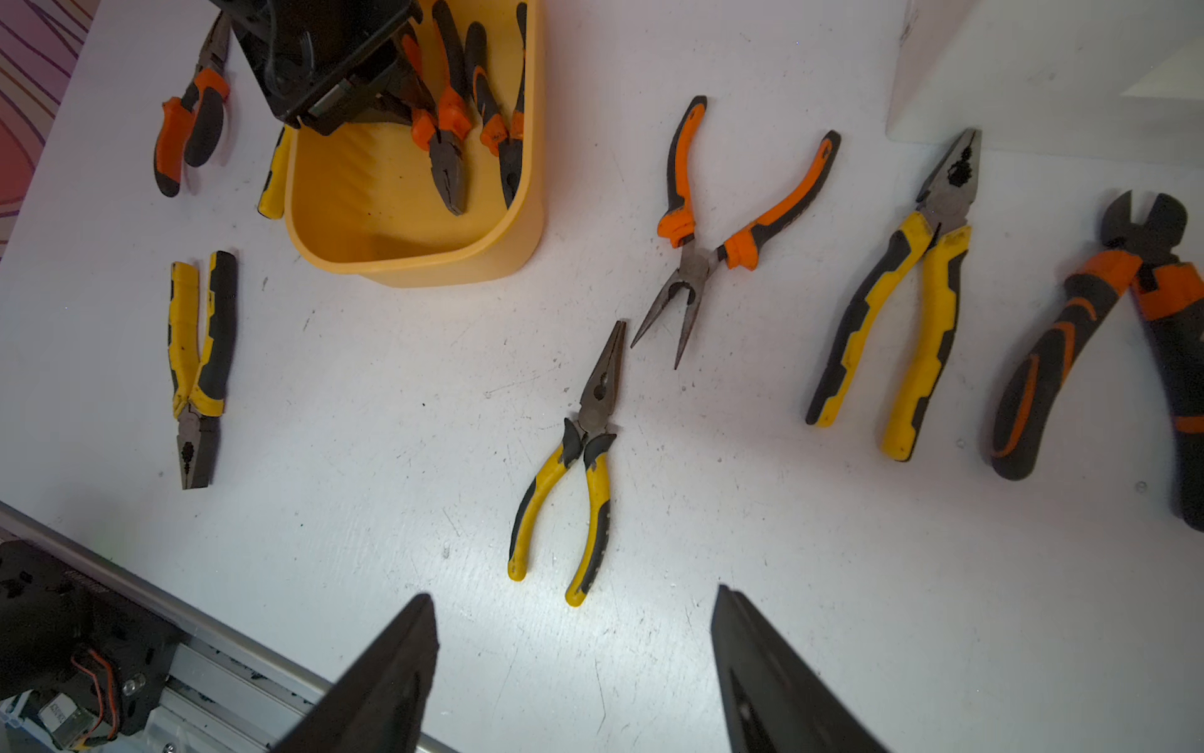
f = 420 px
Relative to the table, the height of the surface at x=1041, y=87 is 4.6 cm.
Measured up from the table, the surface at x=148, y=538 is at 0.0 cm.
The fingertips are 17.3 cm off the table.
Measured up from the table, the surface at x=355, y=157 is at 2.0 cm.
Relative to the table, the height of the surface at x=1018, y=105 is 3.3 cm.
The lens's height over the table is 27.3 cm.
